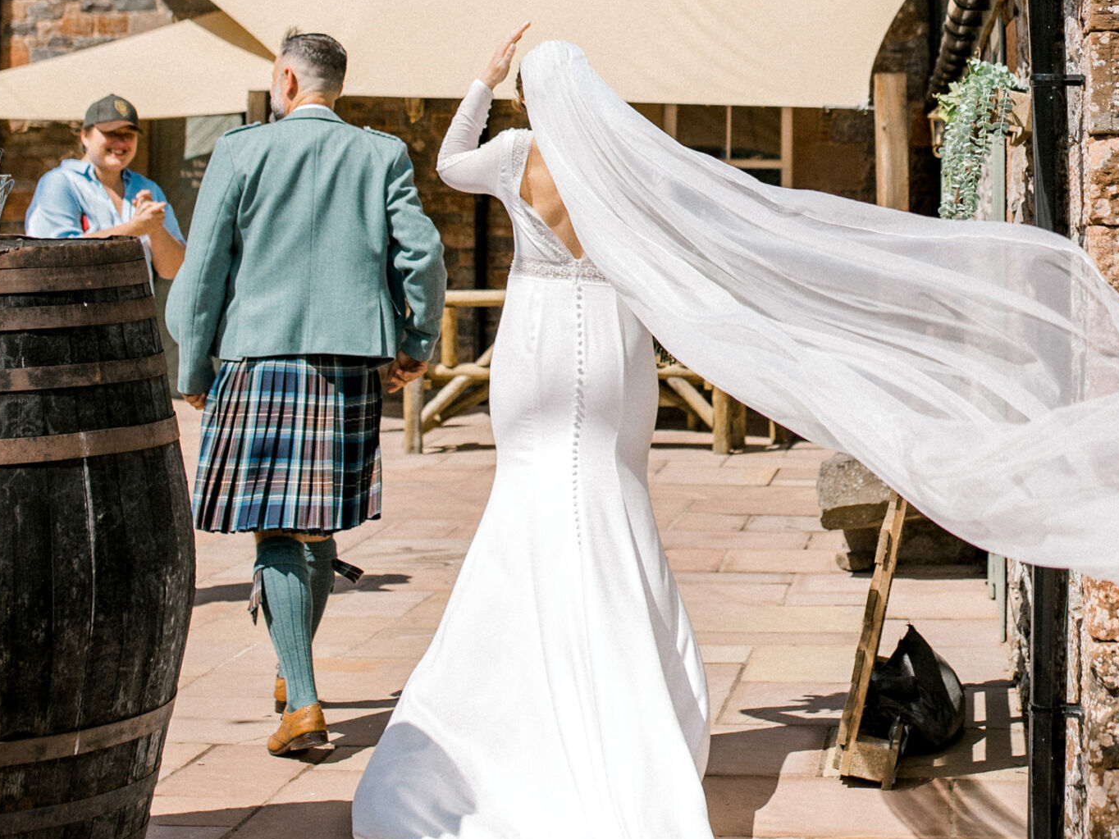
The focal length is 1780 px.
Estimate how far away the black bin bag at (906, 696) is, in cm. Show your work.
Edge pixels: (911, 624), (911, 752)
Physical size ≈ 33.1 cm
Size in pixels = 752 − 624 = 128 px
Depth = focal length × physical size ÷ size in pixels = 1780 × 33.1 ÷ 128 = 460.3 cm
